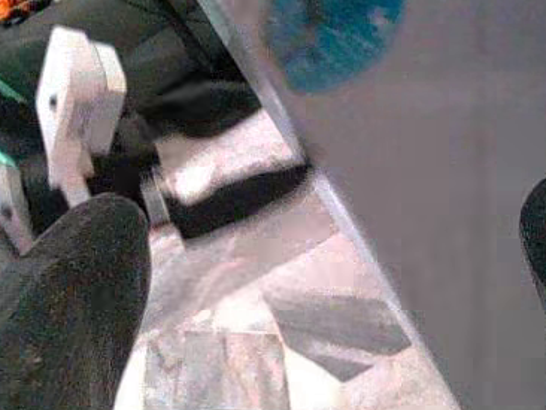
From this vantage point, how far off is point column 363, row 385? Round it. About 90 centimetres
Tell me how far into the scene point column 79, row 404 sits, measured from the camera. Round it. About 7 centimetres
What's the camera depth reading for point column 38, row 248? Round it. About 8 centimetres
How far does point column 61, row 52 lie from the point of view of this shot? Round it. About 25 centimetres
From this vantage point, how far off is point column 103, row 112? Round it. About 26 centimetres
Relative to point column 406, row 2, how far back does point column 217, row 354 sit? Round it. About 77 centimetres
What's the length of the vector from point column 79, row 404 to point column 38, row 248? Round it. About 2 centimetres
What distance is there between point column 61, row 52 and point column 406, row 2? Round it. About 17 centimetres
